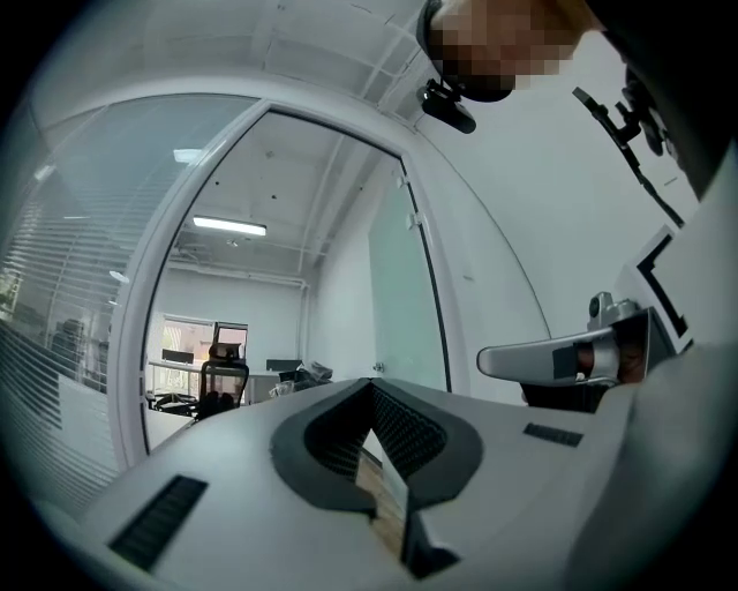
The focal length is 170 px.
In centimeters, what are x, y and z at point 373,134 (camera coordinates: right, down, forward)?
(2.2, -106.8, 91.2)

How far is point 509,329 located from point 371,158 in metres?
2.651

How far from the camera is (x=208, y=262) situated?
120.64 inches

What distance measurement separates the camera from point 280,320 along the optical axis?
12.536ft

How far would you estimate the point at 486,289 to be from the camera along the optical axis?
30.12 inches

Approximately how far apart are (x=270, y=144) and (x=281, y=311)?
3.327 m

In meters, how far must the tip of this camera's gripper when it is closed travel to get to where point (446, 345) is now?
0.602

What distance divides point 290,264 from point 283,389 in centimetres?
312.7

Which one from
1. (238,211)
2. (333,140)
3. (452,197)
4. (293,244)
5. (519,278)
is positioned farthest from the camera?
(293,244)

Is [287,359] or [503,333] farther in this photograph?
[287,359]

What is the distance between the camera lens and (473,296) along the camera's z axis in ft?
2.544

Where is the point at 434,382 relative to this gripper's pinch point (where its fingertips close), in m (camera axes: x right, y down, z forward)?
(0.264, 0.315, 0.560)

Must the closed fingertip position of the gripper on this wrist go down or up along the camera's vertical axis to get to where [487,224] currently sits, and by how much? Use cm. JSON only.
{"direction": "up", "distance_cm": 42.7}

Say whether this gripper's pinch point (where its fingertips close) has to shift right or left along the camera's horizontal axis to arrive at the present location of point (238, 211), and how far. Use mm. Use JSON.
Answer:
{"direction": "left", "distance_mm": 2572}

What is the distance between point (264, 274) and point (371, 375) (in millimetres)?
3433

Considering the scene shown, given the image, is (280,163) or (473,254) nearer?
(473,254)

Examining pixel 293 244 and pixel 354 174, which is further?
pixel 293 244

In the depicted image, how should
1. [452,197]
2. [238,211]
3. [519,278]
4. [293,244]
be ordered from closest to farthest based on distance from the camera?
[519,278], [452,197], [238,211], [293,244]

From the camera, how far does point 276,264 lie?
4.034 m

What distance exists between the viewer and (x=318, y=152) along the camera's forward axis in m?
1.989

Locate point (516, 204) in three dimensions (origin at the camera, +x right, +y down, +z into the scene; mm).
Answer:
(702, -437, 637)

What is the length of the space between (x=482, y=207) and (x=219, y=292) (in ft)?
15.770

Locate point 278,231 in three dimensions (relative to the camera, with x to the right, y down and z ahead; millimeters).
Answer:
(-1991, -1404, 3432)

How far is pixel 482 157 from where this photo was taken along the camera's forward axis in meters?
0.777

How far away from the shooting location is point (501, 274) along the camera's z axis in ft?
2.311

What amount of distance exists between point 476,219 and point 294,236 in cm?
373.8

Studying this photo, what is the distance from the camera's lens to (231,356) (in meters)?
1.272
